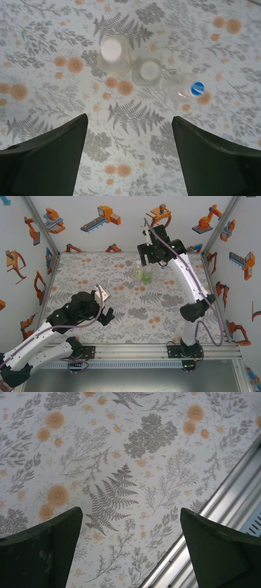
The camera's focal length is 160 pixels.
depth from camera for the aluminium rail @ (228, 514)
Tell me briefly. Roughly 348 mm.
For alignment with the aluminium rail @ (228, 514), what lateral step should the arm take? Tell me briefly. Best guess: 216 mm to the right.
